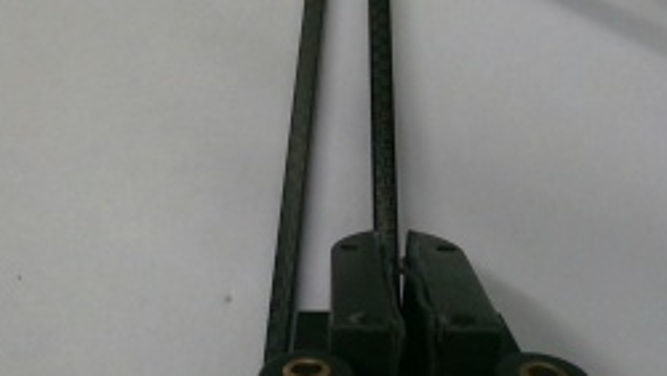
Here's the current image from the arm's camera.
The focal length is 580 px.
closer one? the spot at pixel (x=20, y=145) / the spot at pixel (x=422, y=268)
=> The spot at pixel (x=422, y=268).
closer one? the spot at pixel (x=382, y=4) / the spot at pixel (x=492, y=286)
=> The spot at pixel (x=492, y=286).
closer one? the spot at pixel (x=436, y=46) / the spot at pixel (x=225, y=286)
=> The spot at pixel (x=225, y=286).
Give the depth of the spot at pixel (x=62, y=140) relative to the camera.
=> 140 mm.
